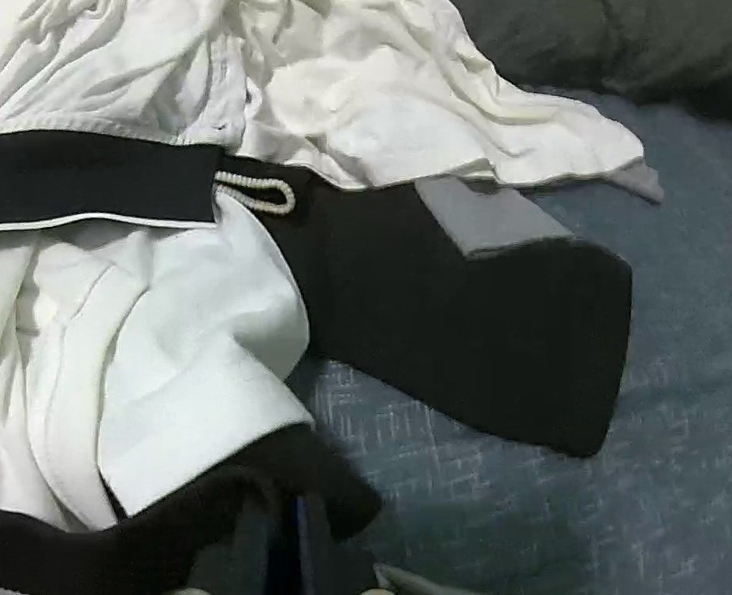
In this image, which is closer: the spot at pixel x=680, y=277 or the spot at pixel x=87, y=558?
the spot at pixel x=87, y=558
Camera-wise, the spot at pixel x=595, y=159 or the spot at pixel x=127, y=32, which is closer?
the spot at pixel x=127, y=32
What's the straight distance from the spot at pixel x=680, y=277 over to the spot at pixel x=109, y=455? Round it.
30 centimetres
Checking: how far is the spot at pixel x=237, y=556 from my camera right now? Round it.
8 centimetres
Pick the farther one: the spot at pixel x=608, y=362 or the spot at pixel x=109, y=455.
the spot at pixel x=608, y=362
